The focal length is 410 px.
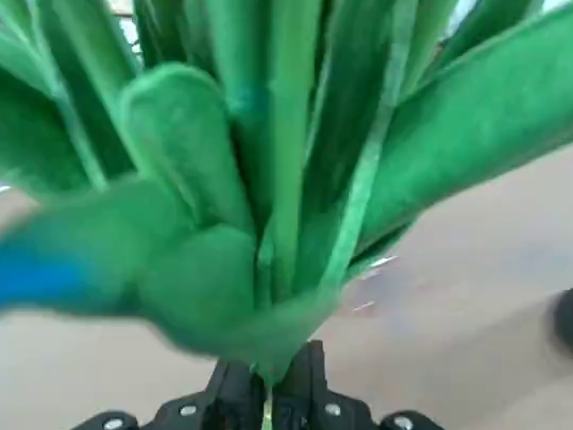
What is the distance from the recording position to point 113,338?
1.824 ft

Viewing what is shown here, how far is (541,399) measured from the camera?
48.5 cm

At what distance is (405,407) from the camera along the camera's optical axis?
1.636 ft

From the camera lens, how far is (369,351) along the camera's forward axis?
51.8 centimetres

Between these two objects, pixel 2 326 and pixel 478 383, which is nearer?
pixel 478 383

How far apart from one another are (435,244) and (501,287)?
0.326ft

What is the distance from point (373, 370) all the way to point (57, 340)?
1.408 ft

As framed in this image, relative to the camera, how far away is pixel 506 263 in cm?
52.3

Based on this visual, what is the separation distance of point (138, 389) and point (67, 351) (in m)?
0.114

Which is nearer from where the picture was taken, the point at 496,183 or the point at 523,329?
the point at 523,329

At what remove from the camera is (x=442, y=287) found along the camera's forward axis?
0.525m

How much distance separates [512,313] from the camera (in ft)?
1.670

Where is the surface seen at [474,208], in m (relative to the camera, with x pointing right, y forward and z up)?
(0.252, 0.542, 0.008)

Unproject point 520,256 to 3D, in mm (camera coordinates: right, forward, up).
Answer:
(306, 523, -54)

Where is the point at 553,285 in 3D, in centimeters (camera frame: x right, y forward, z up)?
(34.4, 51.1, -9.1)

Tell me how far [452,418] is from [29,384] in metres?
0.560

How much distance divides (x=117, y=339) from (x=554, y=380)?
0.569m

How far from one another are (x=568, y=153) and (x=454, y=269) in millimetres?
226

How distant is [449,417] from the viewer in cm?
49.2

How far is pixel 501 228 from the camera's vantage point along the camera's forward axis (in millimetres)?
532

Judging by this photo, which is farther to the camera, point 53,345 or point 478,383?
point 53,345
